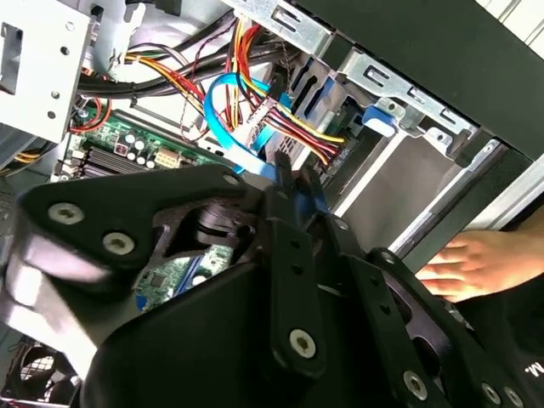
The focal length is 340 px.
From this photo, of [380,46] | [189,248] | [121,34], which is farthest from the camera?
[121,34]

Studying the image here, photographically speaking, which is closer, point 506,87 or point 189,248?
point 189,248

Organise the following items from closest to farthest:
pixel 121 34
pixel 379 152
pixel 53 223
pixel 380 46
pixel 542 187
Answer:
1. pixel 53 223
2. pixel 380 46
3. pixel 379 152
4. pixel 121 34
5. pixel 542 187

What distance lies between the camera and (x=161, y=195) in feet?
0.289

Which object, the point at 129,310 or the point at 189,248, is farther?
the point at 189,248

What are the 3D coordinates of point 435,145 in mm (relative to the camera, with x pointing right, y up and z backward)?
(94, 32, -191)

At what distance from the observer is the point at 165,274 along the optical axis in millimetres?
412

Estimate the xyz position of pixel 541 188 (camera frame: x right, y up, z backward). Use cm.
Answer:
(33.9, 1.8, -41.6)

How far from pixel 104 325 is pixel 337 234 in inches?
3.20

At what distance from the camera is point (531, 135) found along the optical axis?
6.60 inches

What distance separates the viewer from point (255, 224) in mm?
114

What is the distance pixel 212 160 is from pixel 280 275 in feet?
0.872

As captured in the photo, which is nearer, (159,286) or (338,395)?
(338,395)

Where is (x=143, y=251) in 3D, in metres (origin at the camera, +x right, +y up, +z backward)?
(-0.026, -0.010, -0.070)

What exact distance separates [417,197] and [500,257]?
0.919ft

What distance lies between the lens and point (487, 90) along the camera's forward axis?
0.152 metres

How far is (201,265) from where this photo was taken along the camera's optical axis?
409mm

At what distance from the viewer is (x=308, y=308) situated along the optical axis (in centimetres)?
7.3

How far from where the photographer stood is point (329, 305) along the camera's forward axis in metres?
0.089

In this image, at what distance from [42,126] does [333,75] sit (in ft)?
0.502

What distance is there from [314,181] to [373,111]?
0.170 feet

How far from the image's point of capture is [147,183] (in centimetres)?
9.0

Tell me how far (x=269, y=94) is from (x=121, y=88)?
0.468ft
